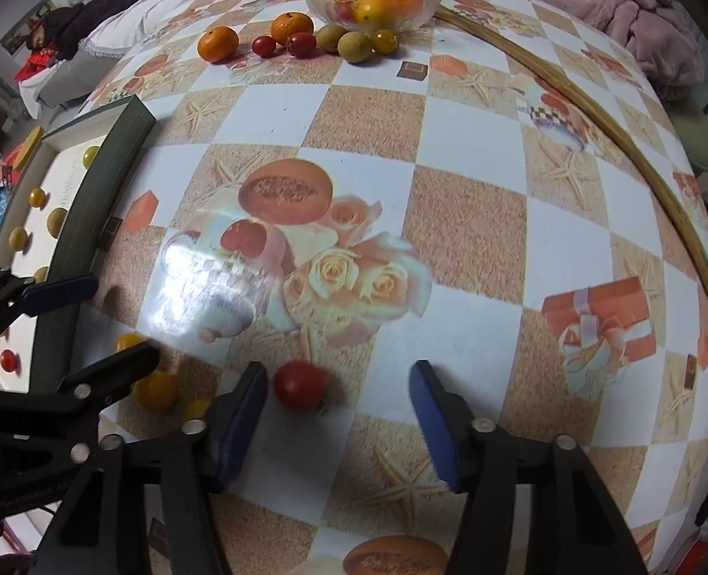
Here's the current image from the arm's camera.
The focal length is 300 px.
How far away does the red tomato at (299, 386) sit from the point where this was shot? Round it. 11 centimetres
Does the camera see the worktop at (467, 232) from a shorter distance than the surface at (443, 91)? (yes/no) Yes
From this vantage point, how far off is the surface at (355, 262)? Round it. 14 centimetres
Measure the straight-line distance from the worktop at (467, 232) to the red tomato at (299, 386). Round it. 11 centimetres
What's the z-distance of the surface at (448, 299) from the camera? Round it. 13 centimetres
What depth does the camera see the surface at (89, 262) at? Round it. 15 centimetres
